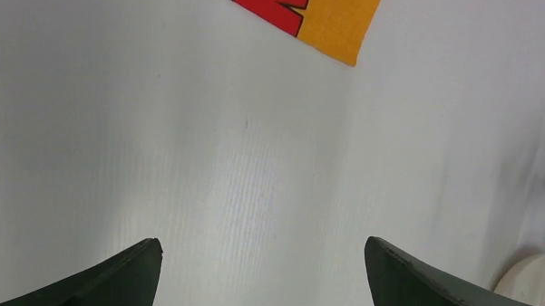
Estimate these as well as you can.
gripper approach offset of the cloth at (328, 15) (inches): 10
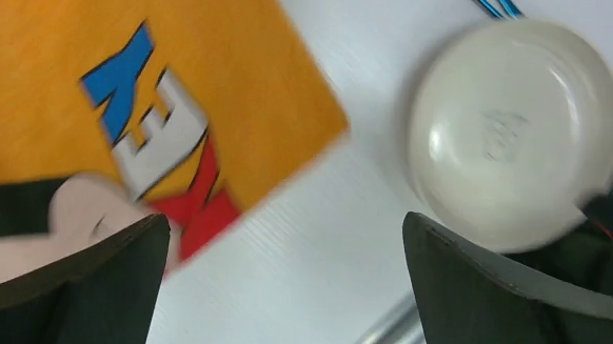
gripper approach offset of the cloth at (118, 49) (inches): 7
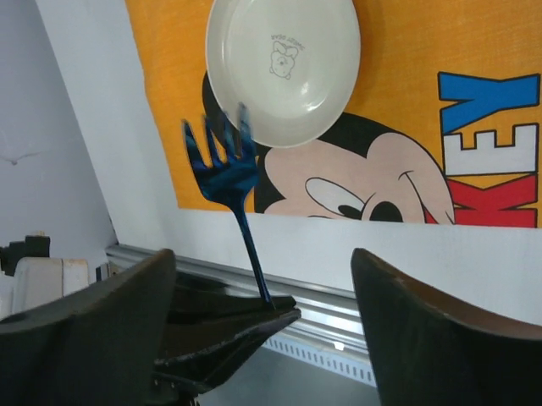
gripper approach offset of the cream plate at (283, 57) (inches): 11
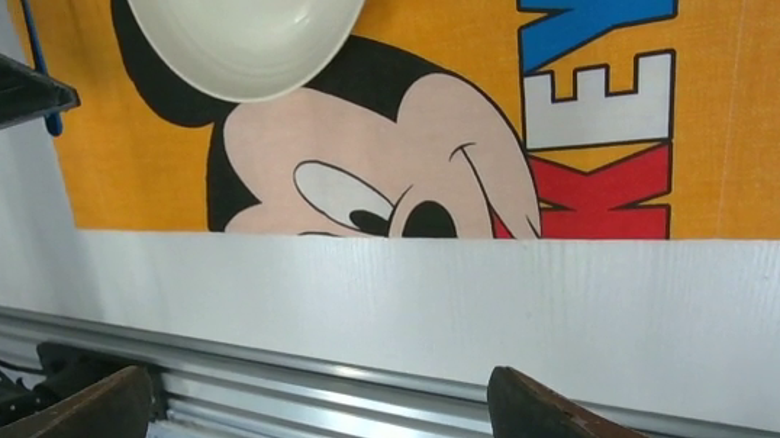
gripper approach offset of the cream plate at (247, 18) (inches): 12
